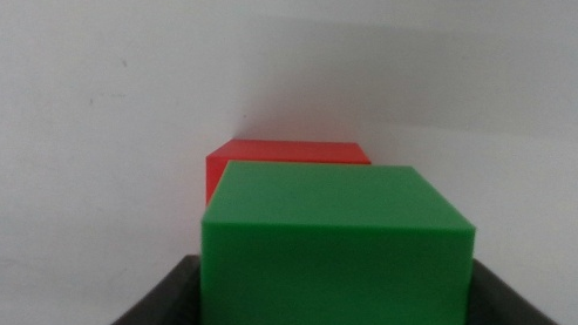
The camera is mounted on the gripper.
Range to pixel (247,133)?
Approx. 8 in
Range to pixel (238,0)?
Approx. 8 in
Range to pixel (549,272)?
Approx. 8 in
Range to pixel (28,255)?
Approx. 9 in
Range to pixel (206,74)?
Approx. 8 in
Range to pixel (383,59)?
Approx. 8 in
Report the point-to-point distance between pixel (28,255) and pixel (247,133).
Approx. 4 in
